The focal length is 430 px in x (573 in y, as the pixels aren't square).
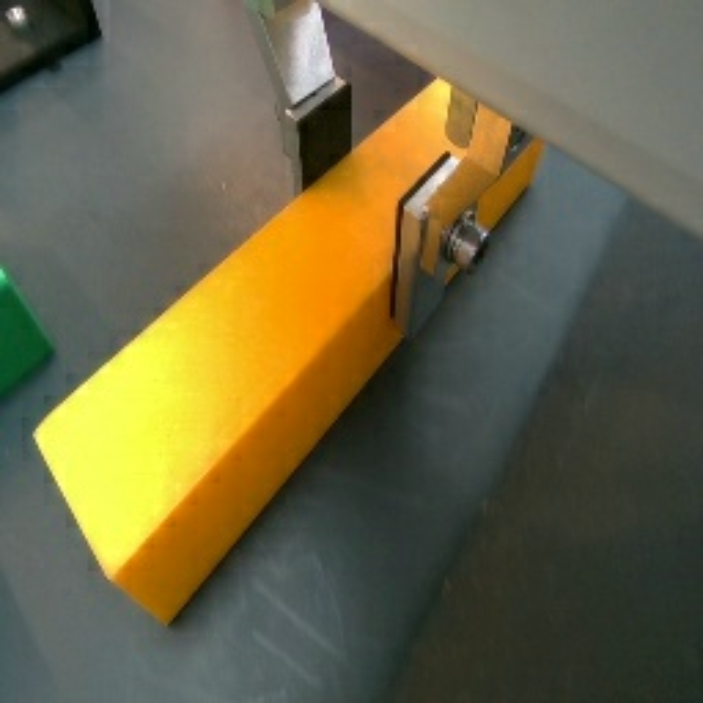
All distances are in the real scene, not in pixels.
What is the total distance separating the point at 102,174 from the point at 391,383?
0.152 m

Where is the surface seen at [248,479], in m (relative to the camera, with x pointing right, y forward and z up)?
(-0.025, 0.112, -0.025)

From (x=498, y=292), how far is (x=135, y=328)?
141 millimetres

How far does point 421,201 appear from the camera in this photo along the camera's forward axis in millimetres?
106

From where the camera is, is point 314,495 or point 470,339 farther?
point 470,339

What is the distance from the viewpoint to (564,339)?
0.164 metres

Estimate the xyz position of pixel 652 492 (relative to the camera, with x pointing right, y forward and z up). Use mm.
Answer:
(70, 96, -24)

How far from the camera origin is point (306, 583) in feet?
0.406

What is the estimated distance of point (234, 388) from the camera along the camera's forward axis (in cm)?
10.5

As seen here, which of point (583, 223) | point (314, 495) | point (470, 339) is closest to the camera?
point (314, 495)

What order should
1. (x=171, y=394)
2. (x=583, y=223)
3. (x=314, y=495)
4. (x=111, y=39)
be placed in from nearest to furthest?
(x=171, y=394), (x=314, y=495), (x=583, y=223), (x=111, y=39)

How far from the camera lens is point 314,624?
0.391ft

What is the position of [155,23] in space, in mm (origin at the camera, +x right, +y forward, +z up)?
(-113, 254, 147)

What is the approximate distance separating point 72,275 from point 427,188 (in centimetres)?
14.4

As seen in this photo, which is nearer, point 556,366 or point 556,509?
point 556,509

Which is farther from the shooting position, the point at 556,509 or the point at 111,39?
the point at 111,39

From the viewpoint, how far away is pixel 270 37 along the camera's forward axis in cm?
11.5

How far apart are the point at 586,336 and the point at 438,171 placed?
0.075 meters

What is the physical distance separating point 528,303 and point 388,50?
0.487 feet

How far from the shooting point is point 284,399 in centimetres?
10.7

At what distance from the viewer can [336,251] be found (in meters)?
0.125

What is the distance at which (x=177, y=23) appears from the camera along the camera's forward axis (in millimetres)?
255

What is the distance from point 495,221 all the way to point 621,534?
0.384 ft
